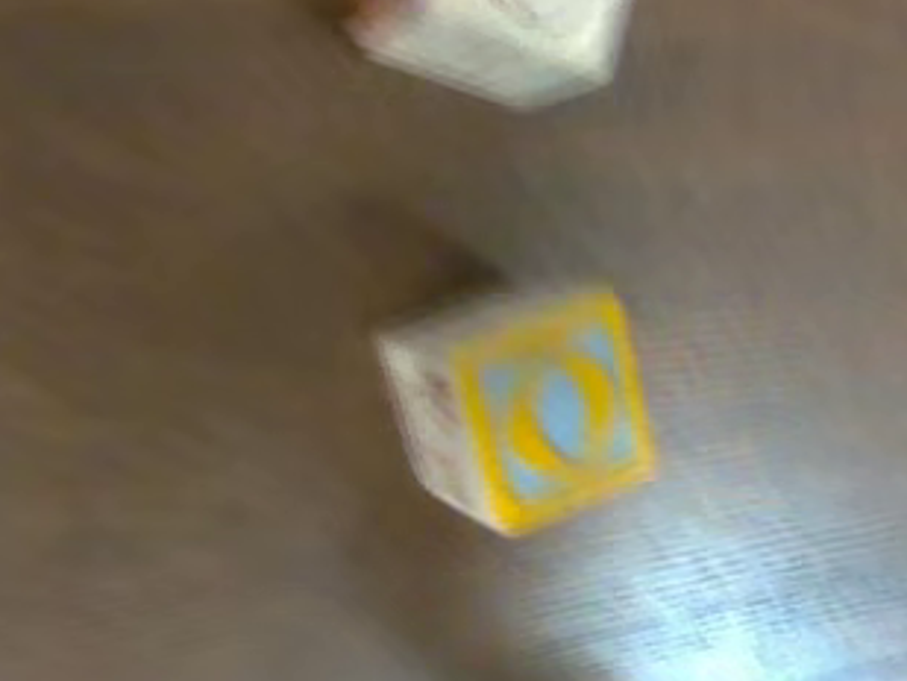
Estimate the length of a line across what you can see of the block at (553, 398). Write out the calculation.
True span ~ 4.1 cm
Edge pixels: (405, 442), (636, 375)
Span in pixels = sqrt((636 - 405)**2 + (442 - 375)**2) = 241 px
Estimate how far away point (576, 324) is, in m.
0.145
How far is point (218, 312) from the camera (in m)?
0.156
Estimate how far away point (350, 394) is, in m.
0.166
